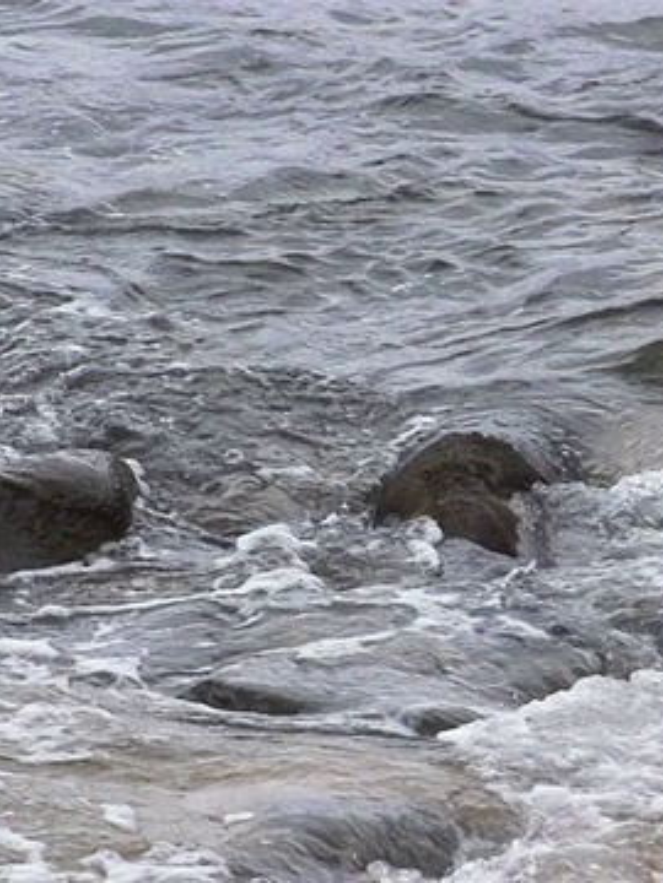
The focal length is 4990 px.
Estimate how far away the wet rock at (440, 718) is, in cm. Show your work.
Endpoints: (397, 715), (484, 715)
Actual size ≈ 24.5 cm
Apparent size = 484 − 397 = 87 px
Distance from the camera = focal length × actual size / apparent size = 4990 × 24.5 / 87 = 1405.2 cm
